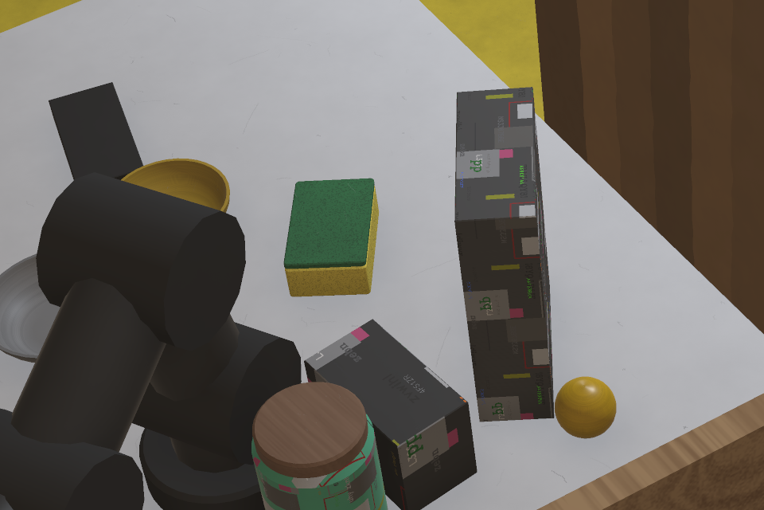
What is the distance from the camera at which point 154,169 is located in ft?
6.042

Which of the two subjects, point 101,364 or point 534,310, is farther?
point 534,310

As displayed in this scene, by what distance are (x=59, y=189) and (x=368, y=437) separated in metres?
0.547

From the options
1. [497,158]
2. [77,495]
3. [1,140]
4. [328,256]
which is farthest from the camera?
[1,140]

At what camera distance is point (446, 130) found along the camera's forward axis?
6.161 ft

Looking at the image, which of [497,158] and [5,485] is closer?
[5,485]

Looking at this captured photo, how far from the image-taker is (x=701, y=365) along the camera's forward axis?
64.06 inches

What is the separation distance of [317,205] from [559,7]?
2.309ft

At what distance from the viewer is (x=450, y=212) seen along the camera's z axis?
1795mm

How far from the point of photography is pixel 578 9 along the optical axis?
7.631ft

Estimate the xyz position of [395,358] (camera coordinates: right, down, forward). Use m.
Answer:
(0.011, 0.079, 1.559)

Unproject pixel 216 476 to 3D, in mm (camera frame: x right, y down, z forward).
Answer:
(-126, 168, 1555)

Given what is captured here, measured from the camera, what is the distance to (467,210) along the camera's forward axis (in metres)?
1.472

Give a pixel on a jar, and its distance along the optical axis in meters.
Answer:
[317,451], 1.430 meters

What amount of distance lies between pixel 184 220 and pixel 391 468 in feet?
0.906

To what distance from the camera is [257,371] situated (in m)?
1.496

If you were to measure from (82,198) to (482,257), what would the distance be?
11.60 inches

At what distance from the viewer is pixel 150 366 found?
4.549 ft
